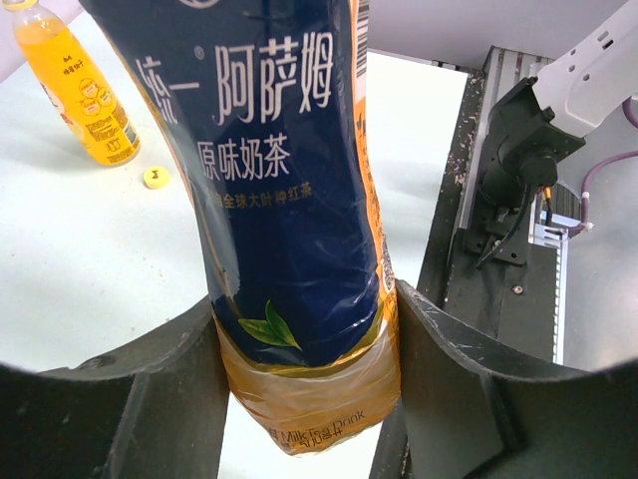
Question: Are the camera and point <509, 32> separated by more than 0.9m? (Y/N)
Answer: N.

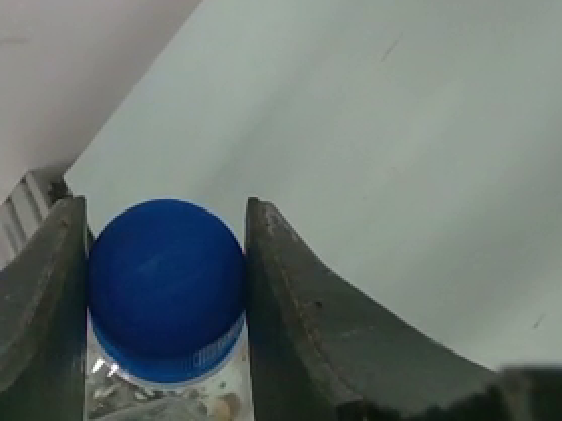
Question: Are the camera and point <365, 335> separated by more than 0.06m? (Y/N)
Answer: Y.

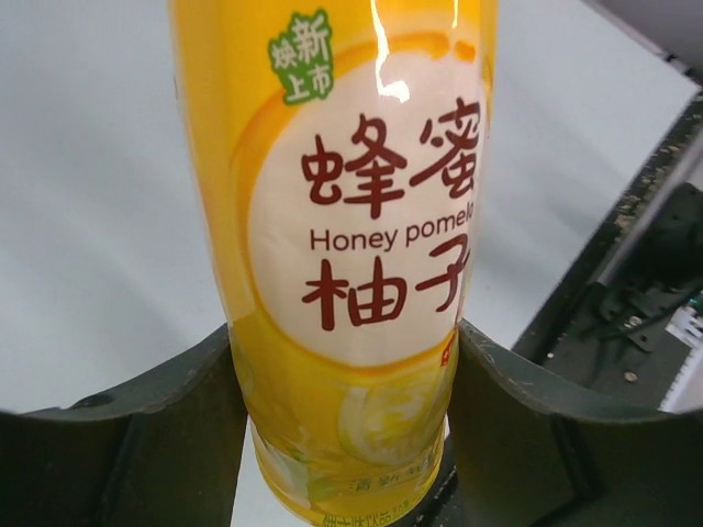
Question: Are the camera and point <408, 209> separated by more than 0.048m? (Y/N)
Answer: Y.

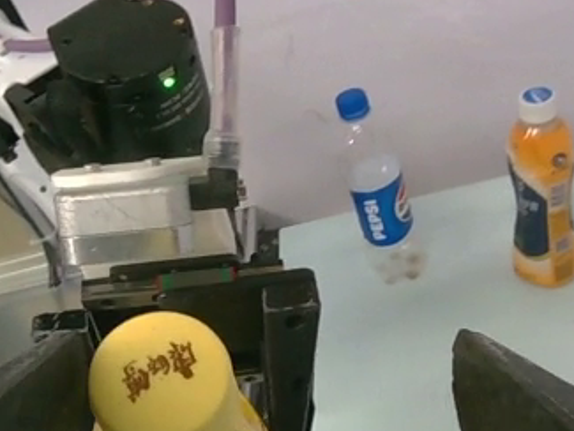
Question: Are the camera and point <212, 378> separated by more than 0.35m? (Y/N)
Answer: N.

